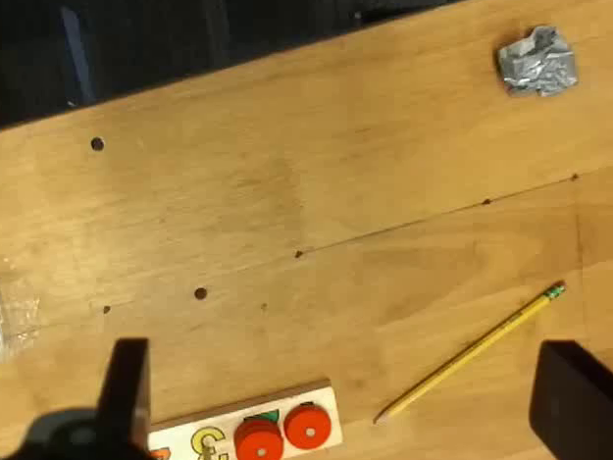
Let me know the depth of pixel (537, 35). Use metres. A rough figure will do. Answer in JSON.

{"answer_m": 0.52}

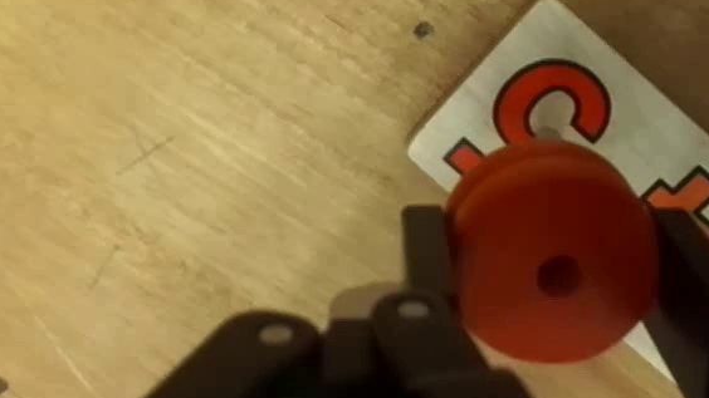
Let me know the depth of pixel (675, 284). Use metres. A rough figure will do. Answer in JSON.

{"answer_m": 0.15}

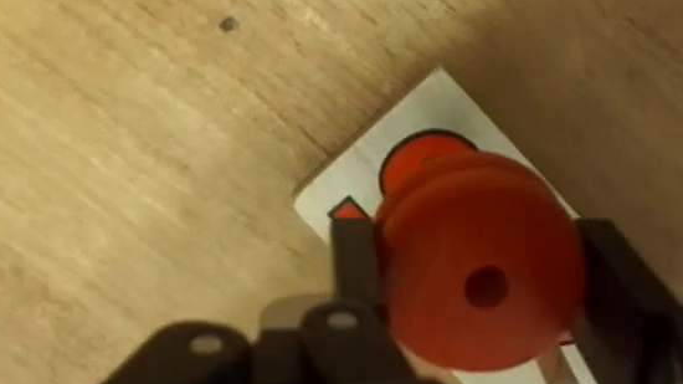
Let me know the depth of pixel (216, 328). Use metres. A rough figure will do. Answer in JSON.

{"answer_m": 0.12}

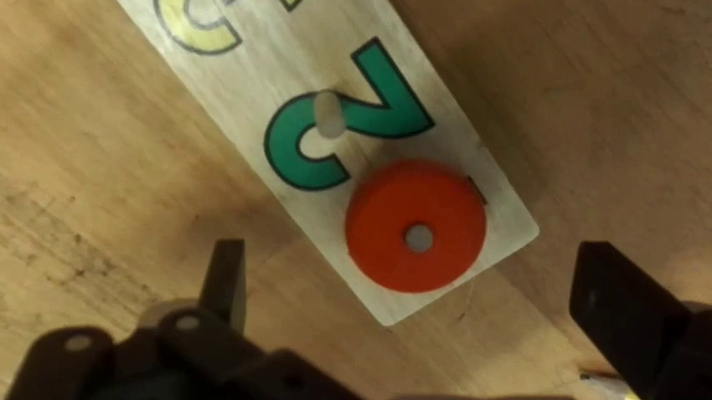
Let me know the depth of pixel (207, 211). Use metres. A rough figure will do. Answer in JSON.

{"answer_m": 0.18}

